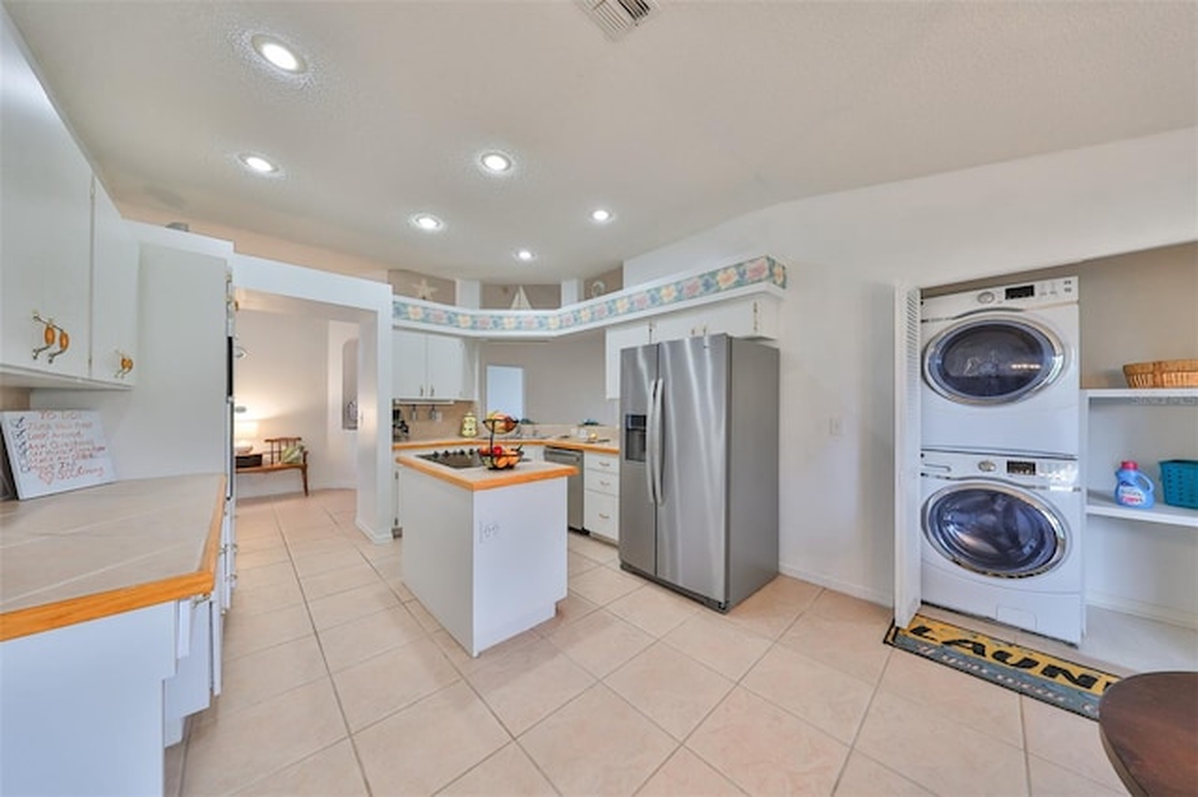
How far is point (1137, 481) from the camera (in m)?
1.903
